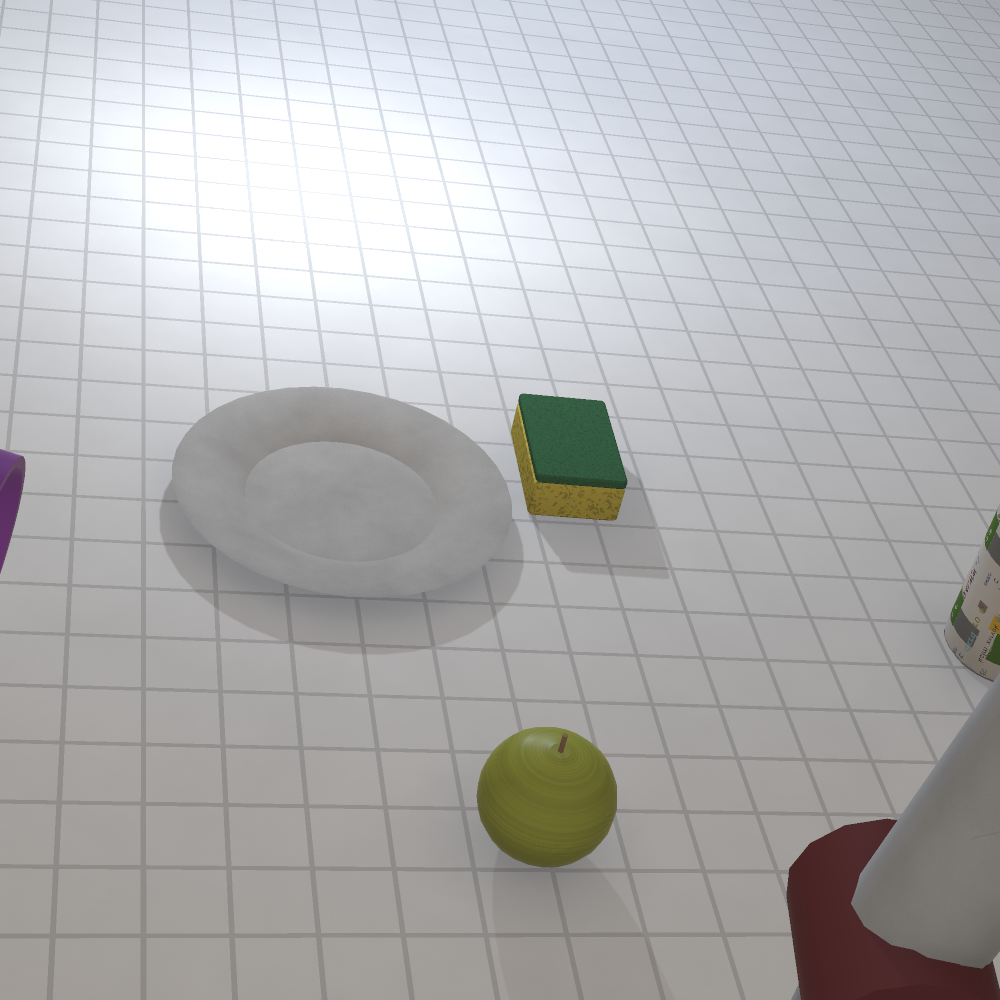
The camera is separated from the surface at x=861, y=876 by 0.609 m.
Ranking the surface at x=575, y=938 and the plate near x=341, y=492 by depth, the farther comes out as the plate near x=341, y=492.
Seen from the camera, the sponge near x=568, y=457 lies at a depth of 1.073 m.
